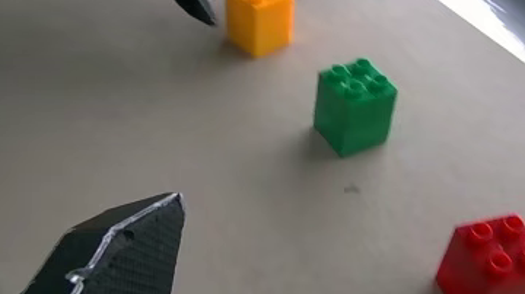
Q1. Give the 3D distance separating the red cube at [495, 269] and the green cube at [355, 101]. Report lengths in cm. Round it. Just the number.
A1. 11

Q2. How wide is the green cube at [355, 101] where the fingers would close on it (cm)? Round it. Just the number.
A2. 4

